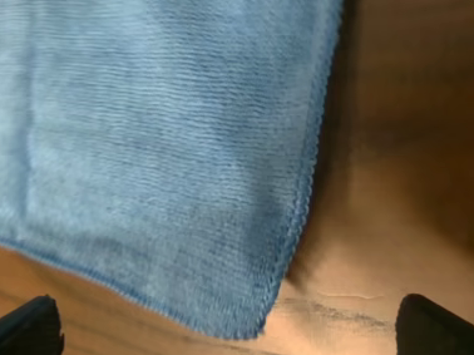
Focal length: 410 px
How distant is the cloth seen at (103, 80) from the gripper fingertips in millimetres? Just the number. 124
